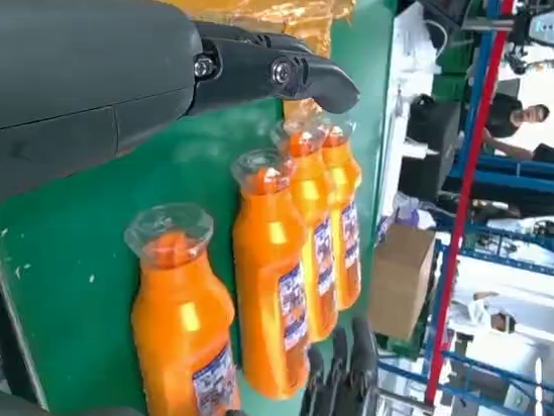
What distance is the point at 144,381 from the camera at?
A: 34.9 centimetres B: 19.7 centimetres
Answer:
A
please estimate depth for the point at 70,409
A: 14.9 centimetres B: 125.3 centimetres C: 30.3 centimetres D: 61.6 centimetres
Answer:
C
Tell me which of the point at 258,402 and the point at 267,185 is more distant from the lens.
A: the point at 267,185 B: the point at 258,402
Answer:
B
